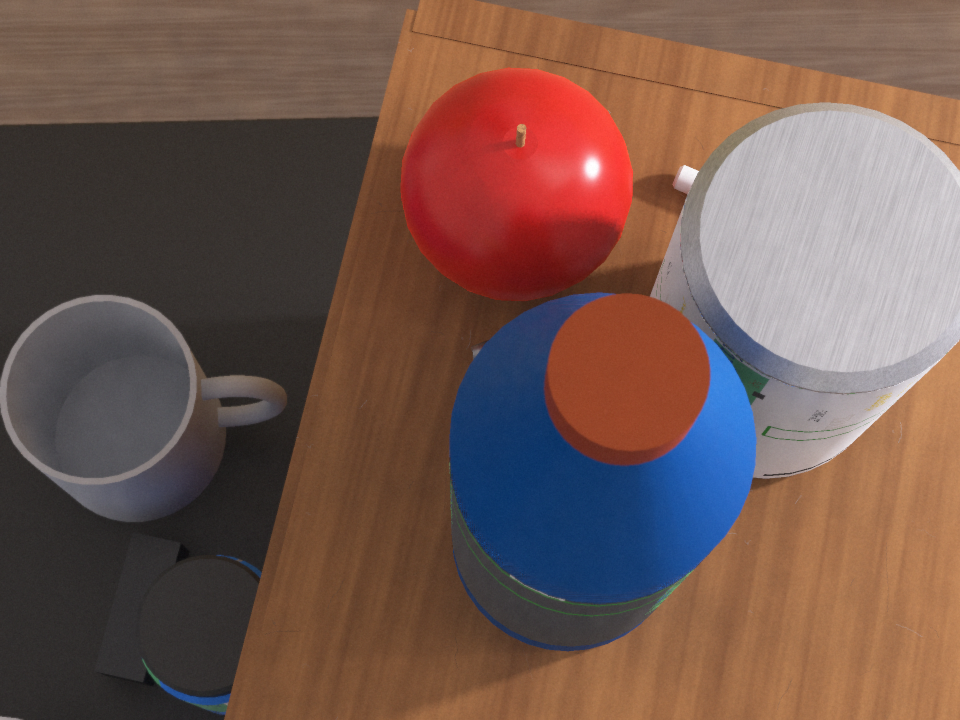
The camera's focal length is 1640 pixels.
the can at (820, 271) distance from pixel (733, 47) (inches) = 27.6
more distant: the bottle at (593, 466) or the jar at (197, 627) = jar
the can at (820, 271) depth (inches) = 15.2
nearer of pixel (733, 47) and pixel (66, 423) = pixel (66, 423)
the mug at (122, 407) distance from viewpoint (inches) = 33.1
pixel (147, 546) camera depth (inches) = 31.4
